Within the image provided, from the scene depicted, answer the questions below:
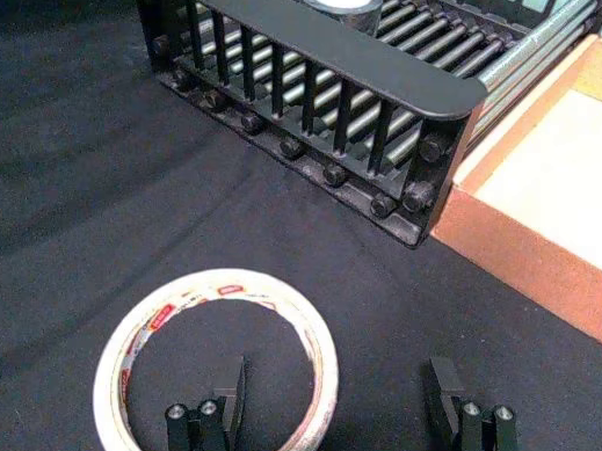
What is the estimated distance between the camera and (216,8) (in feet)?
0.67

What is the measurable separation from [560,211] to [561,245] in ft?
0.25

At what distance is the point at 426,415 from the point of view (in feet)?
0.57

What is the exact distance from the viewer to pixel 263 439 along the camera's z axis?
16.8 cm

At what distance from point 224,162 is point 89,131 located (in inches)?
3.45

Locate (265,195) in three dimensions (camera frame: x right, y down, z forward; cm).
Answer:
(-1.9, -1.6, 25.1)

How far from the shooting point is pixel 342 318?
20.3 cm

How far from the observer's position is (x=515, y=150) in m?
0.28

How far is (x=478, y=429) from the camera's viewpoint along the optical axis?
14.8 cm

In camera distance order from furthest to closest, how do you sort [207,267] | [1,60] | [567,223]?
[1,60] > [567,223] > [207,267]

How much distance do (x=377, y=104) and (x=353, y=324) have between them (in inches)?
5.90

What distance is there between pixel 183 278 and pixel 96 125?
13.8cm

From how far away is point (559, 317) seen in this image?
20.4 centimetres

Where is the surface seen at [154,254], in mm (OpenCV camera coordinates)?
(-70, 14, 223)

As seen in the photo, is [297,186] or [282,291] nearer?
[282,291]

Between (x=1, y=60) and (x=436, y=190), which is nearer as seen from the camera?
(x=436, y=190)

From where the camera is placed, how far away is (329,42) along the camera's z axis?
0.19 meters

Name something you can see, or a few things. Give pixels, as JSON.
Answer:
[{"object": "white tape", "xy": [216, 377]}]
